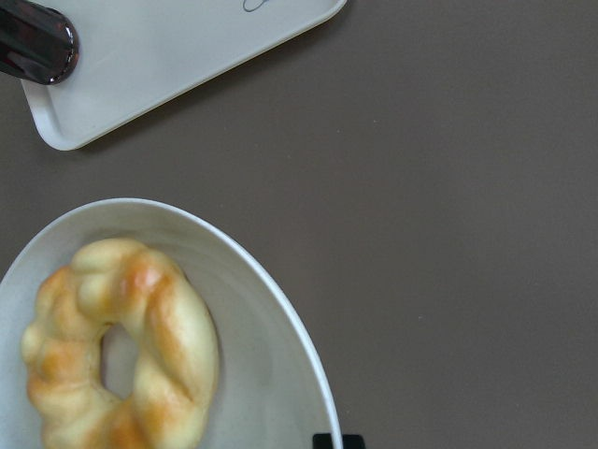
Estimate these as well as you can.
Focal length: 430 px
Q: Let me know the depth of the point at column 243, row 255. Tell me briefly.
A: That's 0.169 m.
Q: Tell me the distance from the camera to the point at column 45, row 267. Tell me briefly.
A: Around 0.207 m.
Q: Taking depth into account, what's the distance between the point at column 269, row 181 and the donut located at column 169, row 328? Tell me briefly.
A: Somewhere around 0.188 m.
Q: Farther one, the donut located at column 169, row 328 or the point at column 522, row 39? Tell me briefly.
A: It would be the point at column 522, row 39.
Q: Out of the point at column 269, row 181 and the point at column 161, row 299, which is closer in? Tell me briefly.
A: It's the point at column 161, row 299.
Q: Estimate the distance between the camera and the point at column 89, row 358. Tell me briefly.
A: I'd estimate 0.202 m.
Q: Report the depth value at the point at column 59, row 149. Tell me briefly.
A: That's 0.389 m.
